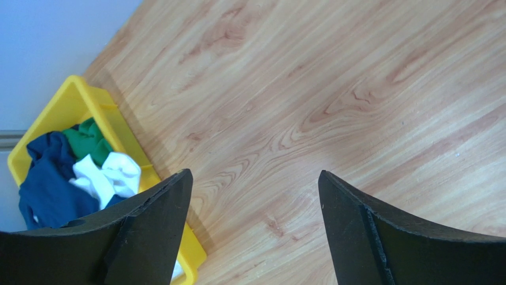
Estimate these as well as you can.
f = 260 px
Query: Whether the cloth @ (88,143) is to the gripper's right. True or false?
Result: false
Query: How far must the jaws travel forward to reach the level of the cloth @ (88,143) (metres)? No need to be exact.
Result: approx. 0.16 m
